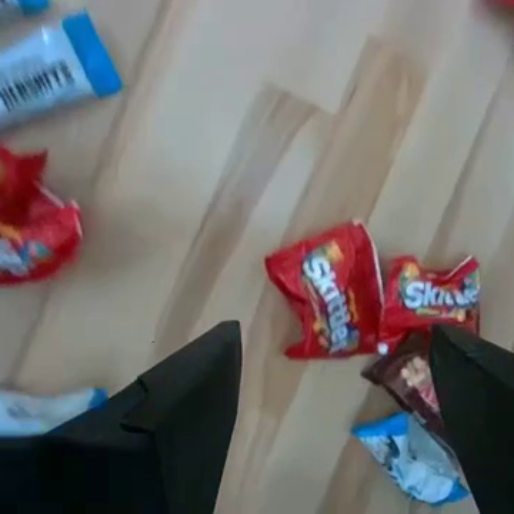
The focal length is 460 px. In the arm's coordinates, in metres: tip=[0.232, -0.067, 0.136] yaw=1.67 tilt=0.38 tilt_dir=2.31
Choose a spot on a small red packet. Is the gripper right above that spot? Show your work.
Small red packet: at (324, 270)
Where the gripper would land: (232, 265)
Offset right in the image ~ 0.046 m
Offset up in the image ~ -0.003 m
Image right, in the arm's axes = (cos(yaw), sin(yaw)) = (cos(1.67), sin(1.67)) = (-0.099, 0.995)
Image up, in the arm's axes = (-sin(yaw), cos(yaw)) = (-0.995, -0.099)
Move = offset right * image right + offset up * image up = 0.046 * (-0.099, 0.995) + (-0.003) * (-0.995, -0.099) = (-0.002, 0.046) m
Goal = tip + move = (0.232, -0.067) + (-0.002, 0.046) = (0.230, -0.021) m
Length of the move = sqrt((-0.002)**2 + 0.046**2) = 0.046 m
Lined up (within 0.02 m)? 0.046 >= 0.02, so no
